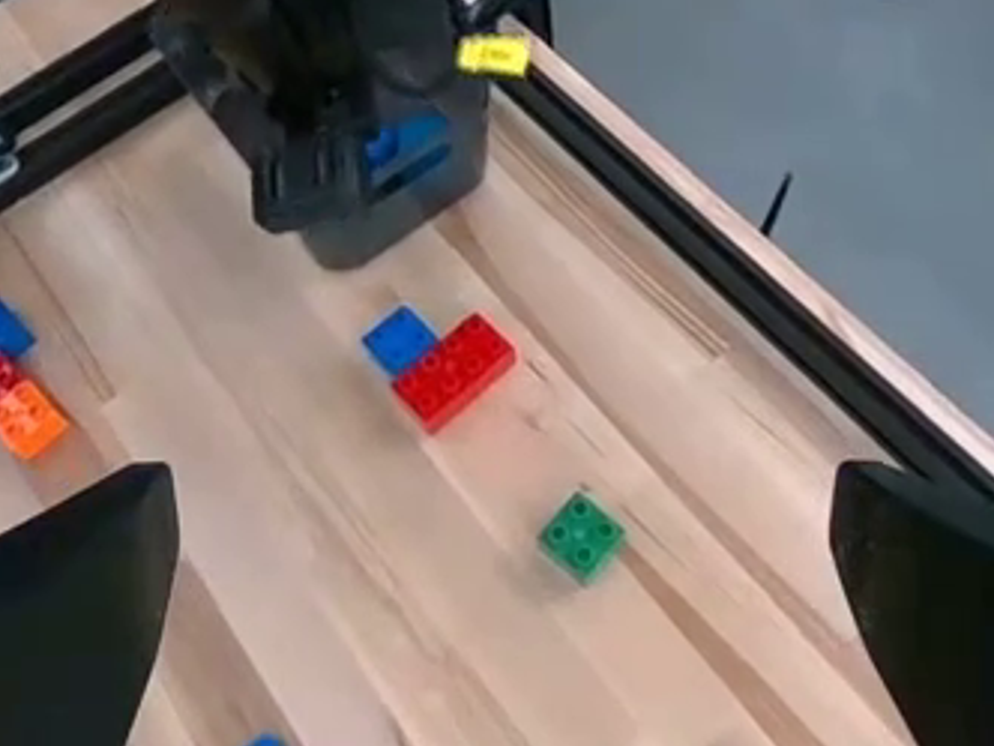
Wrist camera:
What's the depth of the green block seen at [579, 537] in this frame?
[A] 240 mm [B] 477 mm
B
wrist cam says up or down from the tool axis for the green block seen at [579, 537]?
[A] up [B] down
B
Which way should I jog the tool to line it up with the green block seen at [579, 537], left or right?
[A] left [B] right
B
